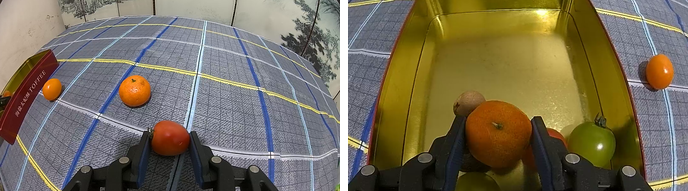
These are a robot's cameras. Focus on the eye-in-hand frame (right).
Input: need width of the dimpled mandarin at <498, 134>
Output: I'd put it at 0.039 m.
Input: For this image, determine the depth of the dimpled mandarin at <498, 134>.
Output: 0.099 m from the camera.
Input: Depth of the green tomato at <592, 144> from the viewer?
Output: Depth: 0.113 m.
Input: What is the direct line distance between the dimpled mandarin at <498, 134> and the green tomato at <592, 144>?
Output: roughly 0.067 m
